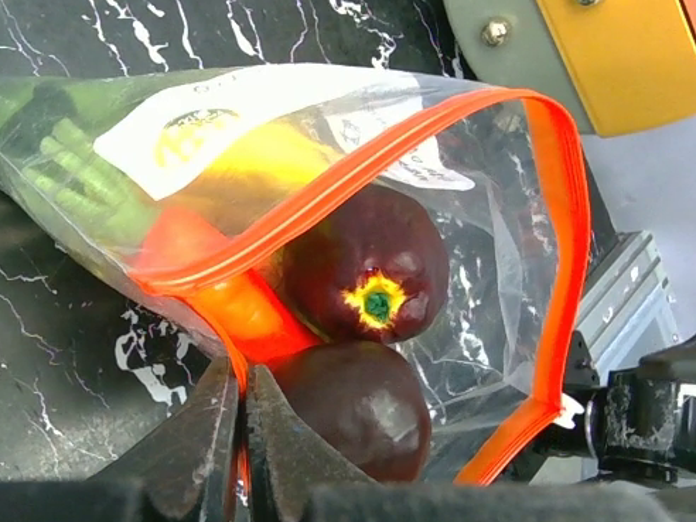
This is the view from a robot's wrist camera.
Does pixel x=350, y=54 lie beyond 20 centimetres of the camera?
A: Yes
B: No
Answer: A
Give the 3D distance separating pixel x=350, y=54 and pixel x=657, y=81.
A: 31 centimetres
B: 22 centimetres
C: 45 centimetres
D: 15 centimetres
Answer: B
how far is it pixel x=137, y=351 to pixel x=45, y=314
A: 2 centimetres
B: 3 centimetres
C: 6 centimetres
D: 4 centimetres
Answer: C
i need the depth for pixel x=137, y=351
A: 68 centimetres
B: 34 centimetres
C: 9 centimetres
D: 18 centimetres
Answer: B
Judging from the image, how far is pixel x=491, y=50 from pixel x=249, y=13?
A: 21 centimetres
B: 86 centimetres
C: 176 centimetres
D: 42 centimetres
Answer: A
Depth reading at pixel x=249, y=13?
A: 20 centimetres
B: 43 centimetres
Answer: B
